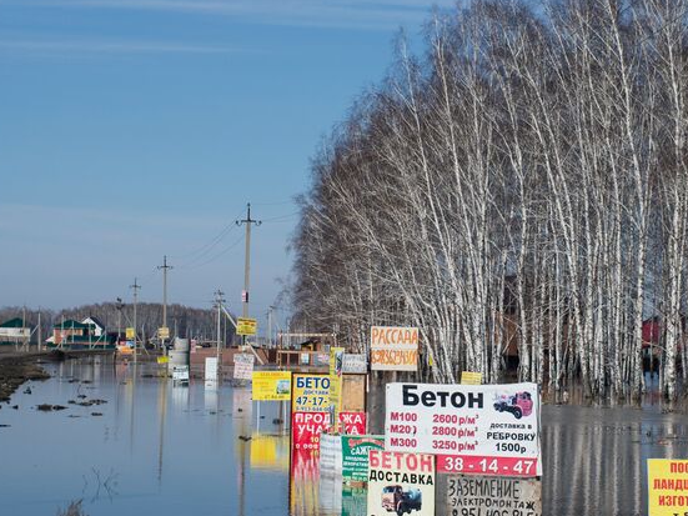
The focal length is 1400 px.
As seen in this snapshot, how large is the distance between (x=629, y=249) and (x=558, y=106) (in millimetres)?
6370

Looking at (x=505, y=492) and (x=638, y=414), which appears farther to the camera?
(x=638, y=414)

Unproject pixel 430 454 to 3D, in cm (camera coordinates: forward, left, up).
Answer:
(1632, -101, -228)

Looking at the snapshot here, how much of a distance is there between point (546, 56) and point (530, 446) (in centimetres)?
3950

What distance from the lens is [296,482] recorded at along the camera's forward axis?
2342 cm

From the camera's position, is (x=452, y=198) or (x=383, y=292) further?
(x=383, y=292)

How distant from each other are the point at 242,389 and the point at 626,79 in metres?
20.2

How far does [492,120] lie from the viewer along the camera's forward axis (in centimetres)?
5572

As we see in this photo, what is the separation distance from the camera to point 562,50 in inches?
2043

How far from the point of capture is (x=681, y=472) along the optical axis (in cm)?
1551

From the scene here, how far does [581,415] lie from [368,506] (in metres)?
27.0

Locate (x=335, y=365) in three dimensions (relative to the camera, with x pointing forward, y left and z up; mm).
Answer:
(30868, 168, -2349)

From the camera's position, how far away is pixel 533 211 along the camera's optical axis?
58.7 m

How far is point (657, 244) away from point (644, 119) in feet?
27.9

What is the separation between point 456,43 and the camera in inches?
2178

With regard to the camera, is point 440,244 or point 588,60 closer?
point 588,60

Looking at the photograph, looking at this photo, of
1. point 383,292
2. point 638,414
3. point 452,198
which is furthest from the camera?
point 383,292

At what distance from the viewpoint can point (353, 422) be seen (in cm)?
2424

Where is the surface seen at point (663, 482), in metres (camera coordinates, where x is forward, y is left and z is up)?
(15.48, -3.58, -2.51)

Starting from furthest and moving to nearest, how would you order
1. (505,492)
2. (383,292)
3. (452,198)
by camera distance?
(383,292) → (452,198) → (505,492)

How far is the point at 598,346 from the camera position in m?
50.0

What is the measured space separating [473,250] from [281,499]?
35081 millimetres

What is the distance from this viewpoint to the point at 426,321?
66.4 metres
